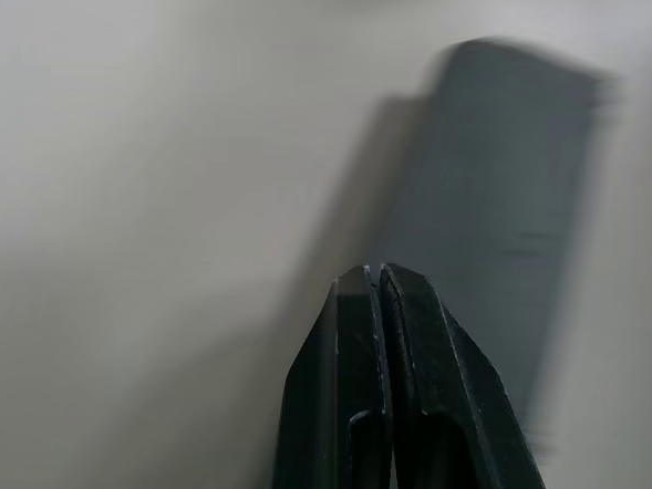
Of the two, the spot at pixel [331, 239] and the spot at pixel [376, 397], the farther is the spot at pixel [331, 239].
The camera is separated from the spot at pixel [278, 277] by five inches.
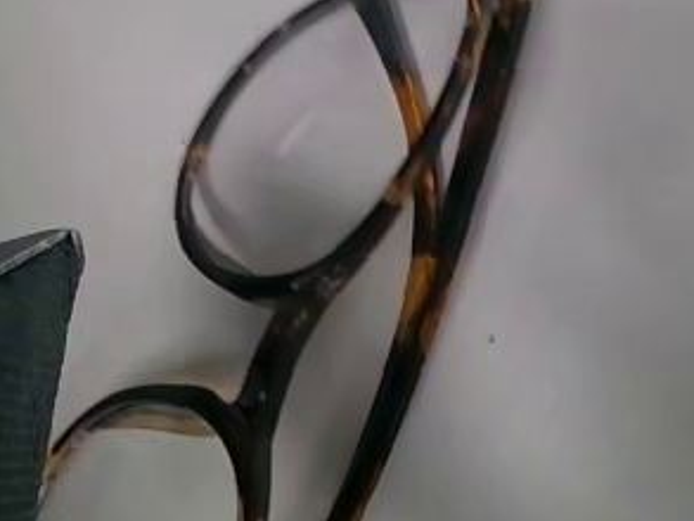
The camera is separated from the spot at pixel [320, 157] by five inches.
